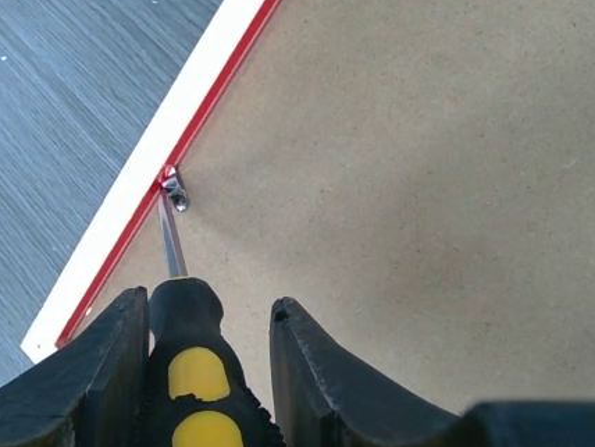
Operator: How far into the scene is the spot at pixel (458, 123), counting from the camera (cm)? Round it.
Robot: ~22 cm
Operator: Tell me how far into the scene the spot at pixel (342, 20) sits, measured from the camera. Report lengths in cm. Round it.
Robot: ~23 cm
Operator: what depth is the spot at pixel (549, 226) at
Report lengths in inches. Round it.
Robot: ~8 in
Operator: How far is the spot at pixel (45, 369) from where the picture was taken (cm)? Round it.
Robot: ~9 cm
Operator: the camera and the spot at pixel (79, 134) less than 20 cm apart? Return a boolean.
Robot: false
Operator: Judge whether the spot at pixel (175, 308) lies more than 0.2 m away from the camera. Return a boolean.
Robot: false
